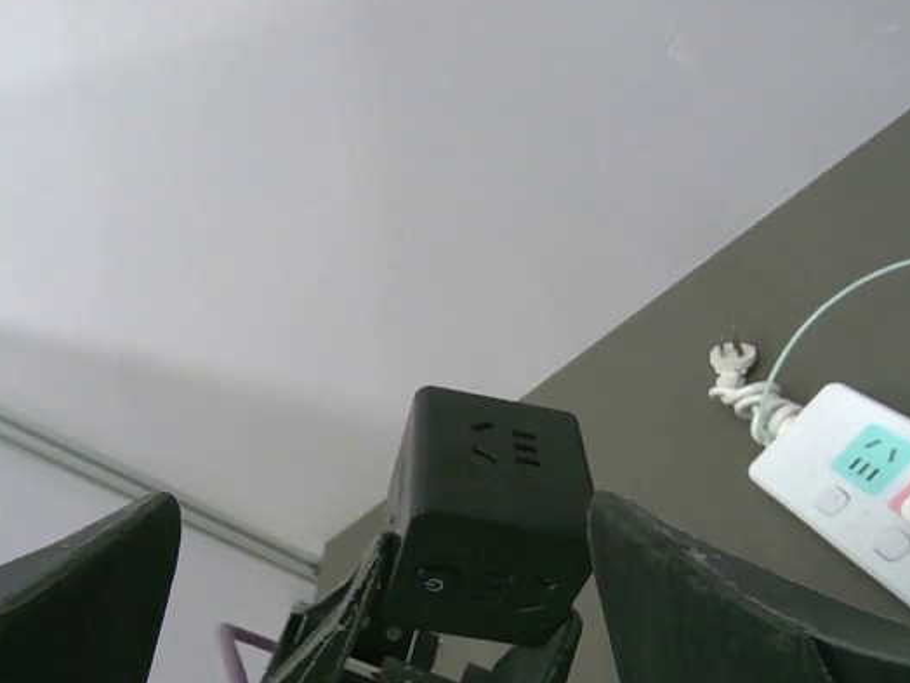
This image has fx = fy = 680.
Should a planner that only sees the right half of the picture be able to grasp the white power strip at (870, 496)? Yes
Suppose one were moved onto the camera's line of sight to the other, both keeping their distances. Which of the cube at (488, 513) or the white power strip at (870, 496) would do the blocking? The cube
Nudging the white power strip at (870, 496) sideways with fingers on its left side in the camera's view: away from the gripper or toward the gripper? Away from the gripper
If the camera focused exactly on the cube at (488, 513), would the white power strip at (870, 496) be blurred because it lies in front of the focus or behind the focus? Behind the focus
